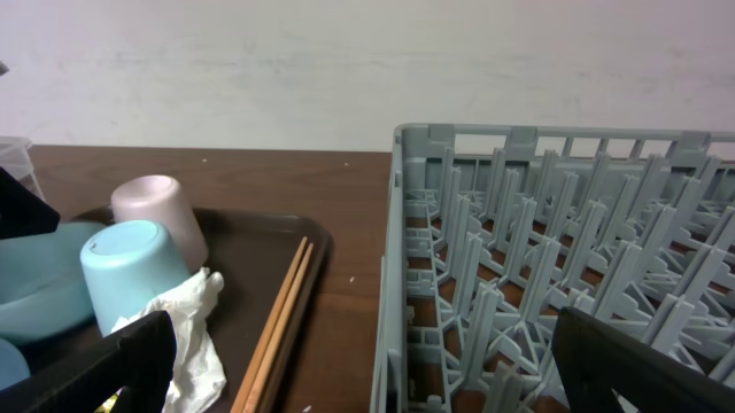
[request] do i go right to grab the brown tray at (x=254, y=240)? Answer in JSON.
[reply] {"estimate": false}
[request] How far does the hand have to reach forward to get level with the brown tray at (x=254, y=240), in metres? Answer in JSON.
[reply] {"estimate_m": 0.277}
